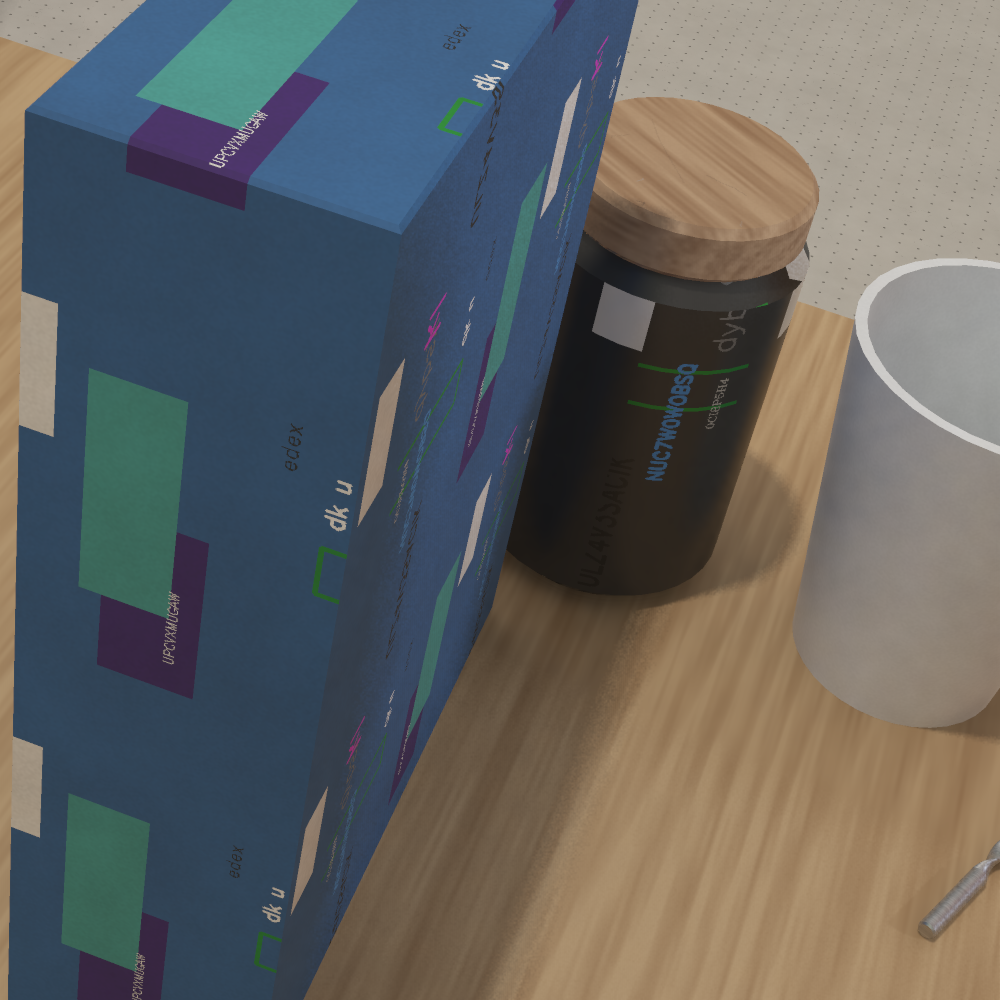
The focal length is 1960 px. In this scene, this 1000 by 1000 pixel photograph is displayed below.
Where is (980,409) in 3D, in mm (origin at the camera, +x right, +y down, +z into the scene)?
(127, -24, 518)

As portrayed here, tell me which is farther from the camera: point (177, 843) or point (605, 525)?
point (605, 525)

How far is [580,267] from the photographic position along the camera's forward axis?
464 millimetres

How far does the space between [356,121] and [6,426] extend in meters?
0.285

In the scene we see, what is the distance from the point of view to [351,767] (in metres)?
0.373

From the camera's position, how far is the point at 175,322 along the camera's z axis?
28.0 cm

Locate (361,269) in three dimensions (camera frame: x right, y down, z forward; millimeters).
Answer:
(-19, -31, 265)

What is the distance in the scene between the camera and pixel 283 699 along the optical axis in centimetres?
32.1

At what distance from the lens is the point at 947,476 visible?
0.448m

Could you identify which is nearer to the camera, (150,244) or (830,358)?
(150,244)

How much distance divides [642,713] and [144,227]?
258 mm

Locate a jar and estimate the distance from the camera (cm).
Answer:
[663, 346], 46.6 cm

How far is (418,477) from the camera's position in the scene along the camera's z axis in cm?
33.6

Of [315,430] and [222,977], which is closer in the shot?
[315,430]

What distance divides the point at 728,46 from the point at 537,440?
1.922 meters

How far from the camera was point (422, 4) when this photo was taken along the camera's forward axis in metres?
0.307

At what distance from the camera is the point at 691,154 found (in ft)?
1.550

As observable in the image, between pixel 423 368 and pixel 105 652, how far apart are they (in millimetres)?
74
